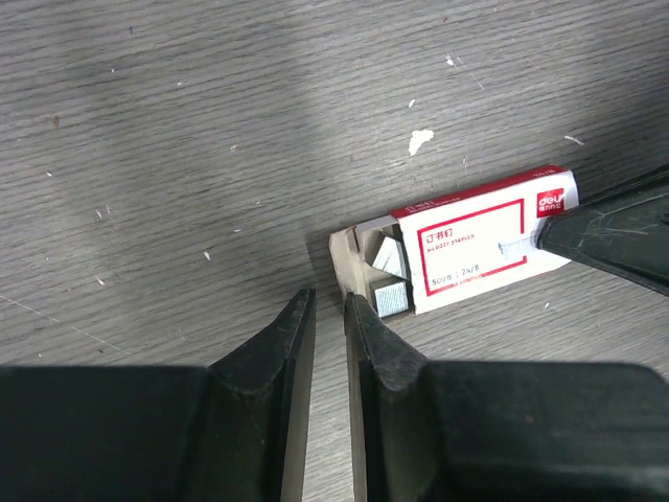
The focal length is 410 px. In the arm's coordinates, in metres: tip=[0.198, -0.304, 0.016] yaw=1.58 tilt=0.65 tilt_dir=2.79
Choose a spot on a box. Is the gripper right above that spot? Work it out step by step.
Box: pixel (467, 241)
Spot straight below the gripper: (326, 295)
Error right in the picture ~ 0.048 m
Error up in the picture ~ 0.022 m
Picture right, in the arm's axes = (cos(yaw), sin(yaw)) = (cos(1.58), sin(1.58)) = (-0.009, 1.000)
Picture up, in the arm's axes = (-sin(yaw), cos(yaw)) = (-1.000, -0.009)
Move = error right * picture right + error up * picture up = 0.048 * (-0.009, 1.000) + 0.022 * (-1.000, -0.009) = (-0.022, 0.048) m
New position = tip + move = (0.198, -0.304) + (-0.022, 0.048) = (0.176, -0.256) m
Distance to move = sqrt((-0.022)**2 + 0.048**2) = 0.053 m
Lined up (within 0.02 m)? 0.053 >= 0.02, so no
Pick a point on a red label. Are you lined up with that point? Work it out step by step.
Red label: pixel (549, 201)
Spot straight below the gripper: (326, 295)
Error right in the picture ~ 0.079 m
Error up in the picture ~ 0.035 m
Picture right, in the arm's axes = (cos(yaw), sin(yaw)) = (cos(1.58), sin(1.58)) = (-0.009, 1.000)
Picture up, in the arm's axes = (-sin(yaw), cos(yaw)) = (-1.000, -0.009)
Move = error right * picture right + error up * picture up = 0.079 * (-0.009, 1.000) + 0.035 * (-1.000, -0.009) = (-0.036, 0.079) m
New position = tip + move = (0.198, -0.304) + (-0.036, 0.079) = (0.162, -0.225) m
Distance to move = sqrt((-0.036)**2 + 0.079**2) = 0.087 m
Lined up (within 0.02 m)? 0.087 >= 0.02, so no
